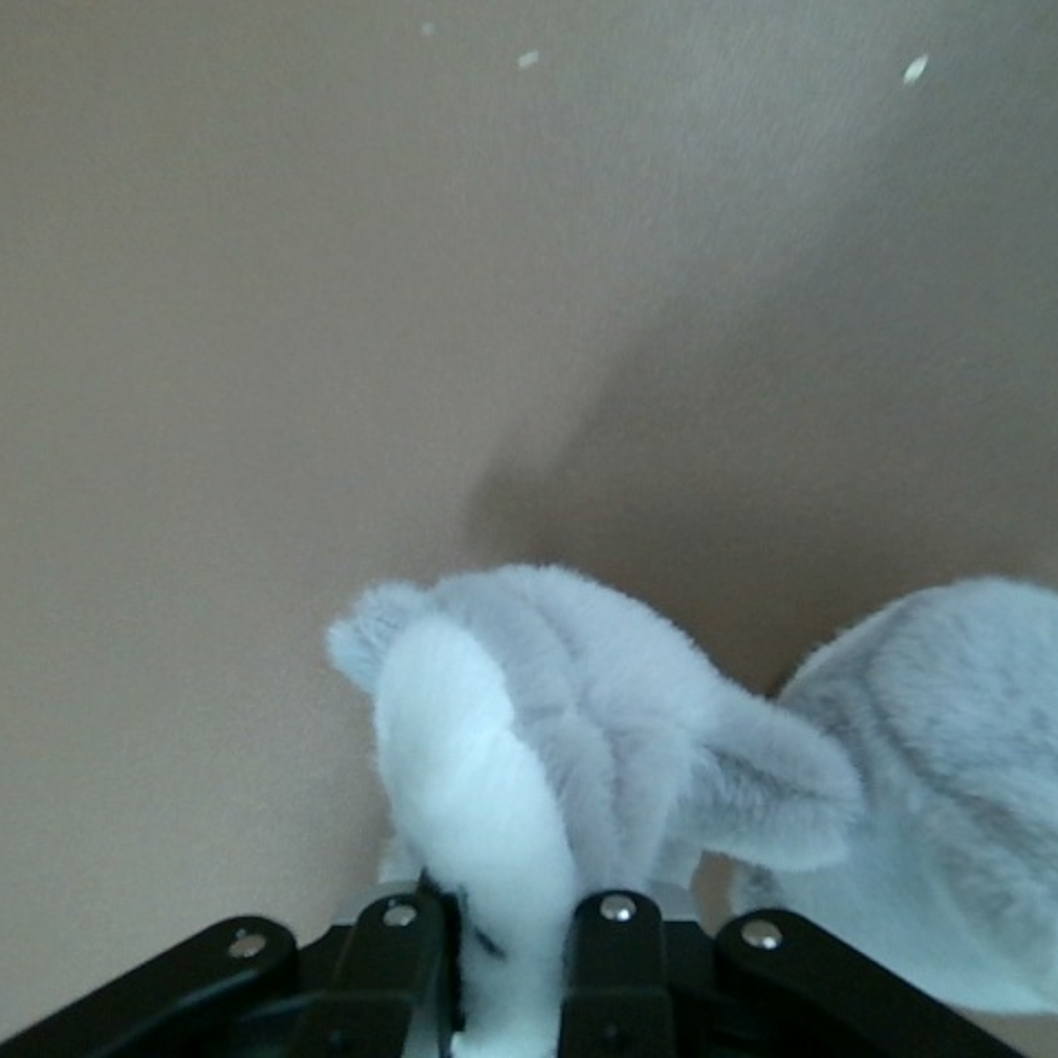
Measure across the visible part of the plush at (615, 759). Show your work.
True span ≈ 6.8 cm
Edge pixels: (389, 849), (764, 700)
Apparent span = √((764 - 389)² + (849 - 700)²) = 404 px
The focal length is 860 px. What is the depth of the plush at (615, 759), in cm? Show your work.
Distance = focal length × true span / apparent span = 860 × 6.8 / 404 = 14.5 cm
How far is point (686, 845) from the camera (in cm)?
14.3
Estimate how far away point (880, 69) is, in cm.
18.2
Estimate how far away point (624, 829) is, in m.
0.133
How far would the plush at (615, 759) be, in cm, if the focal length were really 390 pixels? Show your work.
Distance = focal length × true span / apparent span = 390 × 6.8 / 404 = 6.6 cm
